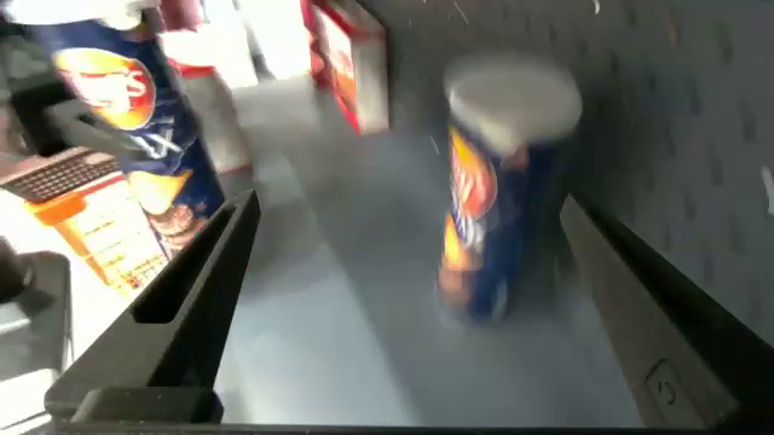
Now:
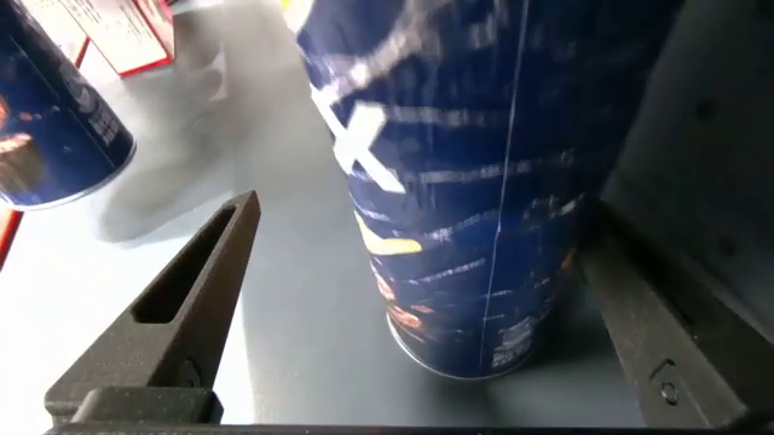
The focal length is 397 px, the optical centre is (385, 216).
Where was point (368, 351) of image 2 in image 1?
[431, 304]
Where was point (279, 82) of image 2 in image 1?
[329, 168]
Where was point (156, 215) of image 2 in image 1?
[284, 254]
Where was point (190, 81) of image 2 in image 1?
[265, 169]
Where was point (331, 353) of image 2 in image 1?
[414, 308]
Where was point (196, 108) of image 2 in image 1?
[278, 187]
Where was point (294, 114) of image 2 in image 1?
[347, 188]
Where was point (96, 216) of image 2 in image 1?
hidden
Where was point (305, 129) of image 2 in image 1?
[357, 197]
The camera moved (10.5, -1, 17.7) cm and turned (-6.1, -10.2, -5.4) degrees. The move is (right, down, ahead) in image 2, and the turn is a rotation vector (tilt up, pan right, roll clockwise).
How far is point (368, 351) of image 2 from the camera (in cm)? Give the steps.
Match in image 1: (431, 304)
Lens distortion: small
Corrected for the turn = (431, 304) rotated by (6.1, 10.2, 5.4) degrees = (497, 270)
Disparity in x = 497 − 368 = 129 px
Pixels from centre = 497 − 385 = 112 px
Depth = (focal length × move right − pixels from centre × move ahead) ÷ disparity = (397 × 10.5 − 112 × 17.7) ÷ 129 = (4168.5 − 1982.4) ÷ 129 = 2186.1 ÷ 129 = 16.9 cm
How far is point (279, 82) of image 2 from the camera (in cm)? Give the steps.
Match in image 1: (329, 168)
Lens distortion: small
Corrected for the turn = (329, 168) rotated by (6.1, 10.2, 5.4) degrees = (406, 123)
Disparity in x = 406 − 279 = 127 px
Pixels from centre = 406 − 385 = 21 px
Depth = (focal length × move right − pixels from centre × move ahead) ÷ disparity = (397 × 10.5 − 21 × 17.7) ÷ 127 = (4168.5 − 371.7) ÷ 127 = 3796.8 ÷ 127 = 29.9 cm
